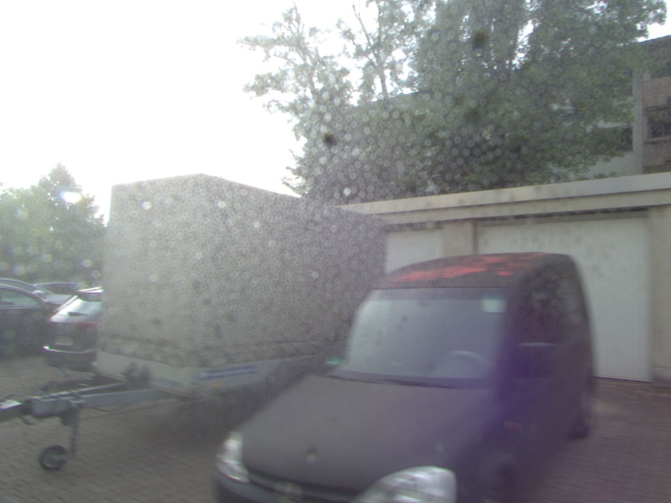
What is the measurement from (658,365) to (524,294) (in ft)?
13.0

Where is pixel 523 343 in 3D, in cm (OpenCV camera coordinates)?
(130, 61, 343)

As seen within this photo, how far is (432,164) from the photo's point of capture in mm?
17604

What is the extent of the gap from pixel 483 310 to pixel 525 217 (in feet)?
6.94

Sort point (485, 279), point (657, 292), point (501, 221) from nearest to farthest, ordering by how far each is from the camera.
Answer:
point (485, 279)
point (657, 292)
point (501, 221)

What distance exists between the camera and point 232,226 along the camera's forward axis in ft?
16.5

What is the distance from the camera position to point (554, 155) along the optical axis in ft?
50.3

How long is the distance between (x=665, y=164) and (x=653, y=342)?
65.6 feet

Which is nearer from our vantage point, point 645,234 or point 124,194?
point 124,194

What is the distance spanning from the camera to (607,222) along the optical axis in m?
6.76

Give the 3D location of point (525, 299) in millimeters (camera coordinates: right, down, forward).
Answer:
(1359, 333, 3562)

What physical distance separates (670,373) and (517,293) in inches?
163

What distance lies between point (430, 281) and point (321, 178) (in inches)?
509

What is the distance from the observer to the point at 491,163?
1975 centimetres

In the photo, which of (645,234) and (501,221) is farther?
(501,221)

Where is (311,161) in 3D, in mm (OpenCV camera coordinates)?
(-743, -2762, 16743)

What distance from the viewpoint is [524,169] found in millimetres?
16749

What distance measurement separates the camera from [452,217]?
8037mm

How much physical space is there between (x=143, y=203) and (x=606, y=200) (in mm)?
5680

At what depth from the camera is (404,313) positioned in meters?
4.71

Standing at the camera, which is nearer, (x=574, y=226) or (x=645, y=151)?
(x=574, y=226)

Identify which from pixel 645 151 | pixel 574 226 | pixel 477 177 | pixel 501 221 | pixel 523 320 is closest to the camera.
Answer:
pixel 523 320

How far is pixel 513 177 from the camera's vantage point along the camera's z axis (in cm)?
1632
